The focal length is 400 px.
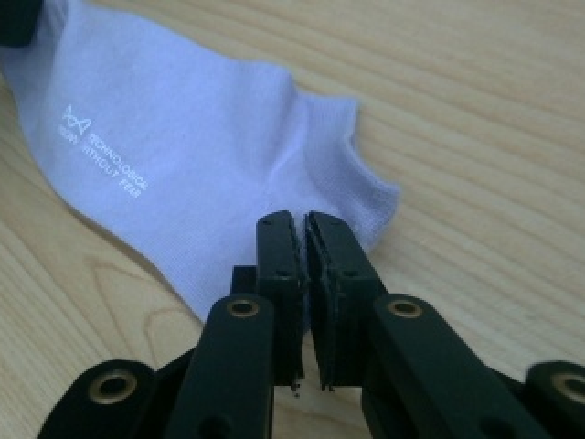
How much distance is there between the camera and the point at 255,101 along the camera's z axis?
0.427ft

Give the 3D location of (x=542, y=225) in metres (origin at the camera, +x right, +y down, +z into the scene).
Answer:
(0.073, 0.002, 0.122)

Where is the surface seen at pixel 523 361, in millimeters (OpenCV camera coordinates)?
(59, 36, 106)

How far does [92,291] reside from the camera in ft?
0.412

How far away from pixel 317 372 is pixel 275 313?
3.2 centimetres

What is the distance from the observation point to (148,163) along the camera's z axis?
131mm

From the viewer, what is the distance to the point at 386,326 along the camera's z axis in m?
0.065

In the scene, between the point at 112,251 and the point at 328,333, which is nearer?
the point at 328,333

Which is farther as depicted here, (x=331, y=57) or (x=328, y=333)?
(x=331, y=57)

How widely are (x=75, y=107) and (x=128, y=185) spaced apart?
1.81 inches

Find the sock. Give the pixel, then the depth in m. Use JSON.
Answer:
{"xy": [180, 156], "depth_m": 0.130}

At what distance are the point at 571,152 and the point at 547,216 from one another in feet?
0.086

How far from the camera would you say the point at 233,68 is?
15.0 centimetres

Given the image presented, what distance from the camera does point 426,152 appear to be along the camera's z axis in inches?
5.43

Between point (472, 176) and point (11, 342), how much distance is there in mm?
157

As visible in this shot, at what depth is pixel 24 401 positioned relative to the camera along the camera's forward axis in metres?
0.111

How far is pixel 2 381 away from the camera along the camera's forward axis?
114mm

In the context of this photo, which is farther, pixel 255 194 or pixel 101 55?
pixel 101 55
